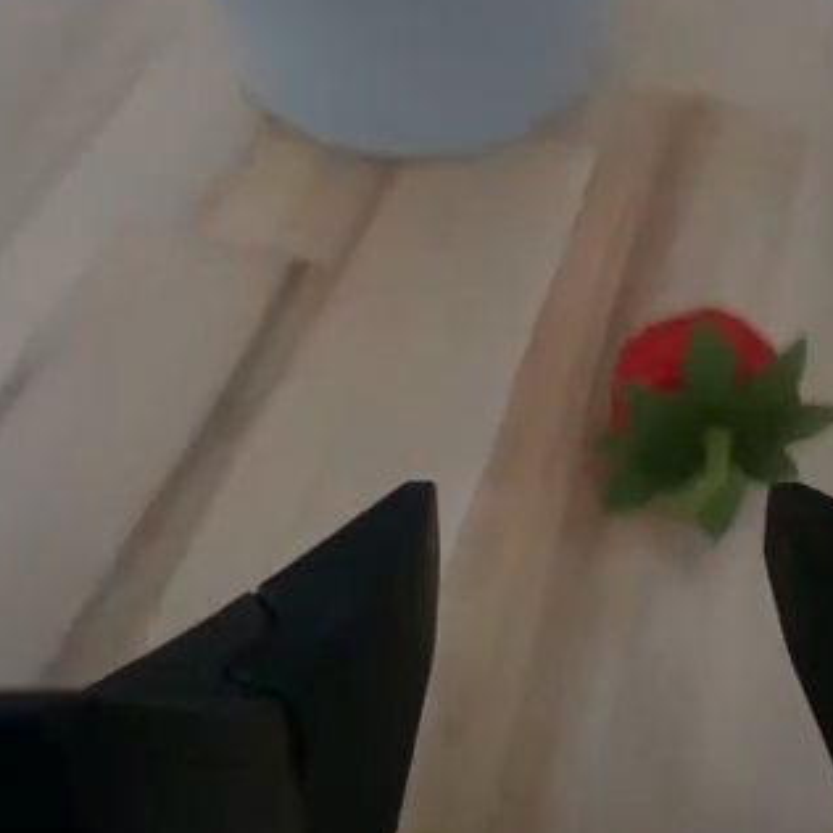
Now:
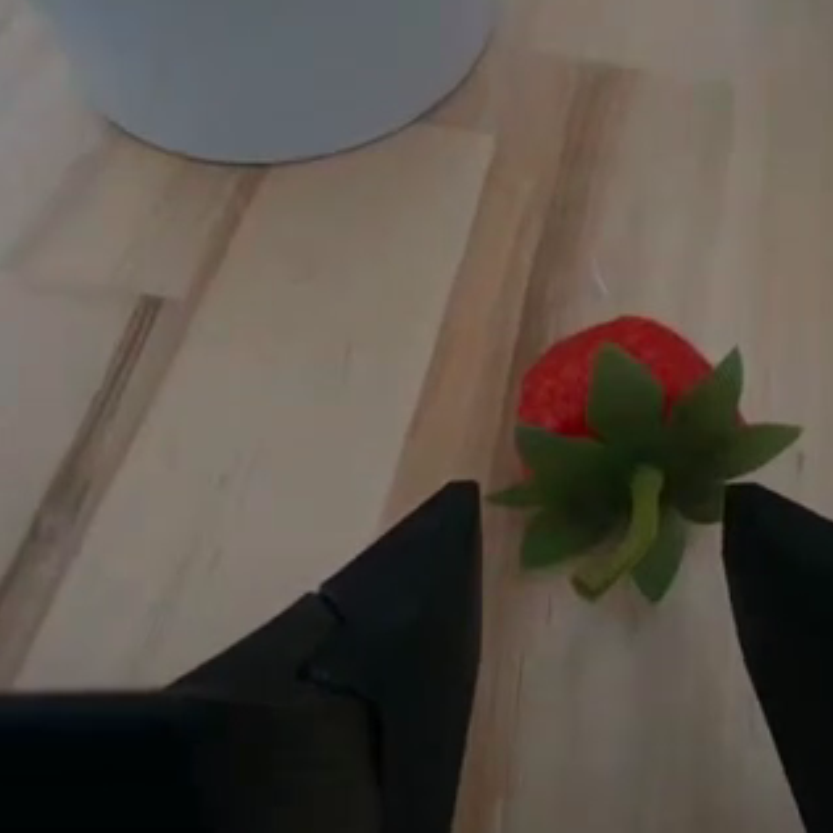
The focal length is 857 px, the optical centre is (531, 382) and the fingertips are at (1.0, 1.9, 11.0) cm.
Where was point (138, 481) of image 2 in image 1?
[283, 413]
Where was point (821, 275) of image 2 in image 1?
out of view
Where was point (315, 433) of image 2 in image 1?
[434, 384]
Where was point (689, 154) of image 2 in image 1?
[764, 181]
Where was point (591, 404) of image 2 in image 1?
[682, 372]
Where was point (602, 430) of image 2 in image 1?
[688, 394]
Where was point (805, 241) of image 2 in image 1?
out of view
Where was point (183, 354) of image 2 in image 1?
[324, 314]
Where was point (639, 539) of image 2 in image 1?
[710, 483]
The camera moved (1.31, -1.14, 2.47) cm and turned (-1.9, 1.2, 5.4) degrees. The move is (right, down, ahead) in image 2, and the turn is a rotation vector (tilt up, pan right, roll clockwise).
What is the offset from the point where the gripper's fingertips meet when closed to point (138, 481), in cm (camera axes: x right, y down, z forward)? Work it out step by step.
In image 1: (283, 413)
Lens distortion: small
Without the rotation = (283, 413) rotated by (1.9, -1.2, -5.4) degrees = (266, 409)
Disparity in x = 266 - 138 = 128 px
Pixels from centre = 266 - 531 = -265 px
Depth = (focal length × move right - pixels from centre × move ahead) / disparity = (857 × 1.31 - (-265) × 2.47) / 128 = (1122.67 - (-654.55)) / 128 = 1777.22 / 128 = 13.9 cm
Right of the camera = (x - centre x) × depth / focal length = (138 - 531) × 13.9 / 857 = -6.4 cm
Down from the camera = (y - centre y) × depth / focal length = (481 - 382) × 13.9 / 857 = 1.6 cm
Offset = (right, down, depth) - fingertips = (-6.4, 1.6, 13.9) - (1.0, 1.9, 11.0) = (-7.4, -0.3, 2.9) cm
Is that point where the fingertips would close? no
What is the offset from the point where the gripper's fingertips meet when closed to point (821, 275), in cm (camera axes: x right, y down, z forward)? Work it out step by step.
In image 1: out of view, so can't triangulate
Depth ≈ 16.0 cm
Right of the camera = (x - centre x) × depth / focal length = (821 - 531) × 16.0 / 857 = 5.4 cm
Down from the camera = (y - centre y) × depth / focal length = (275 - 382) × 16.0 / 857 = -2.0 cm
Offset = (right, down, depth) - fingertips = (5.4, -2.0, 16.0) - (1.0, 1.9, 11.0) = (4.4, -3.9, 5.0) cm
Is that point where the fingertips would close? no
